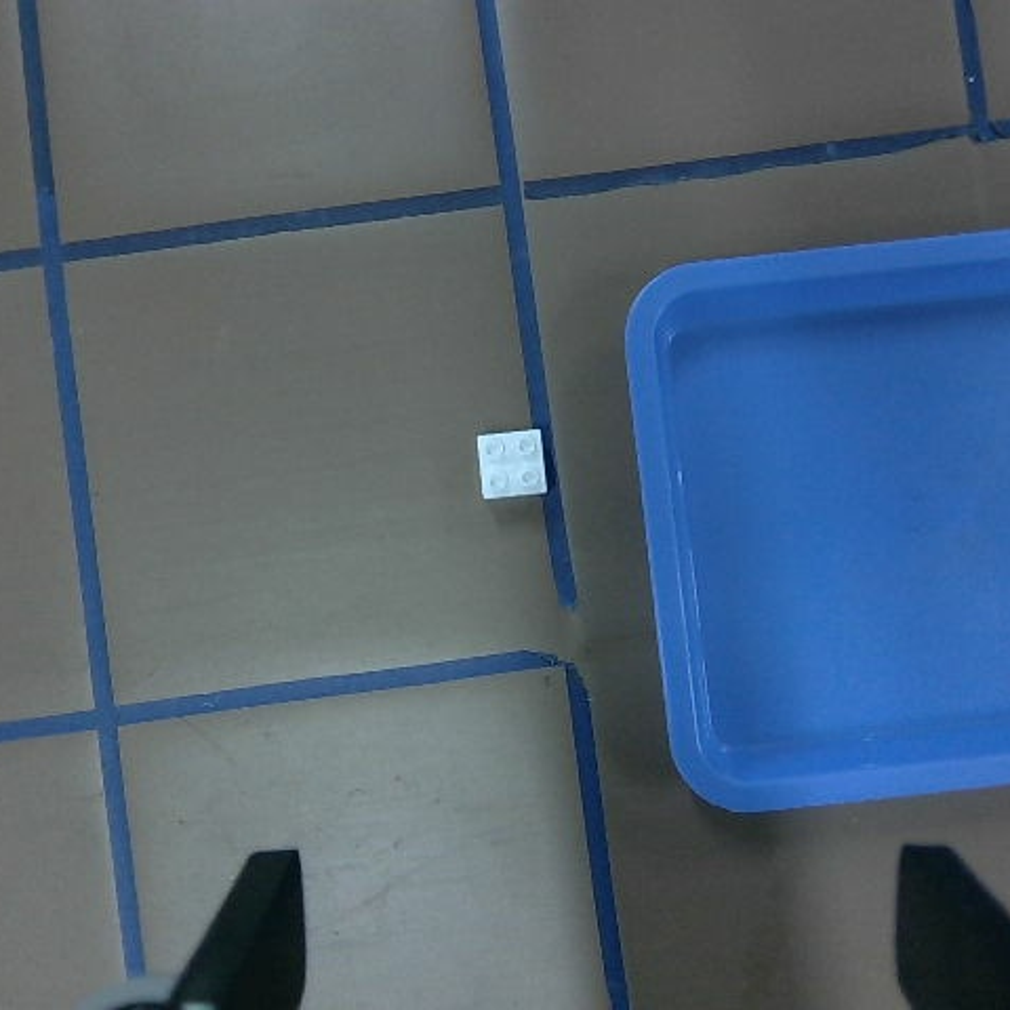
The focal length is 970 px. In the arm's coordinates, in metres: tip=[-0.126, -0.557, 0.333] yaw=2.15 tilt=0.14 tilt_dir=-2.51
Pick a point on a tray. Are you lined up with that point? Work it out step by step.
Tray: at (918, 451)
Where the gripper would land: (559, 645)
Gap right in the picture ≈ 0.185 m
Gap up in the picture ≈ 0.098 m
Picture right, in the arm's axes = (cos(yaw), sin(yaw)) = (cos(2.15), sin(2.15)) = (-0.547, 0.837)
Picture up, in the arm's axes = (-sin(yaw), cos(yaw)) = (-0.837, -0.547)
Move = gap right × picture right + gap up × picture up = 0.185 × (-0.547, 0.837) + 0.098 × (-0.837, -0.547) = (-0.183, 0.101) m
Goal = tip + move = (-0.126, -0.557) + (-0.183, 0.101) = (-0.309, -0.456) m
Distance to move = √((-0.183)² + 0.101²) = 0.209 m
Lined up (within 0.02 m)? 0.209 ≥ 0.02, so no
